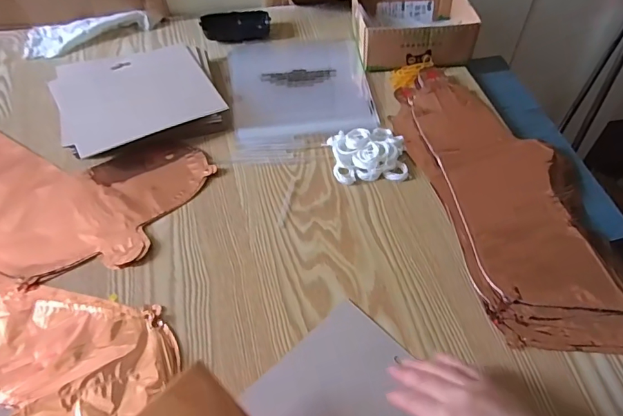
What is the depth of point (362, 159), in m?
0.570
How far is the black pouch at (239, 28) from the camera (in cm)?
72.4
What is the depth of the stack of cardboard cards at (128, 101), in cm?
59.1
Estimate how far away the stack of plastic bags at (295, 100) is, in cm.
65.7
